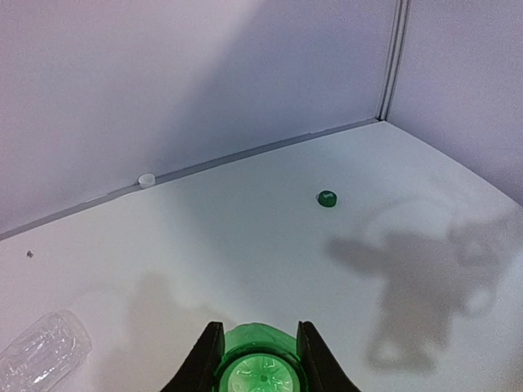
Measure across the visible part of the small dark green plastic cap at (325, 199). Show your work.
Real span: about 3.3 cm
Endpoints: (316, 199), (337, 199)
Span in pixels = 337 - 316 = 21 px
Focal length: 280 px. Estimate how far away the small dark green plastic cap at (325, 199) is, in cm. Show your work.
Distance = focal length * real span / span in pixels = 280 * 3.3 / 21 = 44.0 cm
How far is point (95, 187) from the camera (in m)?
0.433
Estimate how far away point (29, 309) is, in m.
0.247
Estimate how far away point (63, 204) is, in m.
0.409
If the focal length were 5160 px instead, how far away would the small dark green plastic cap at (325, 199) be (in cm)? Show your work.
Distance = focal length * real span / span in pixels = 5160 * 3.3 / 21 = 810.9 cm
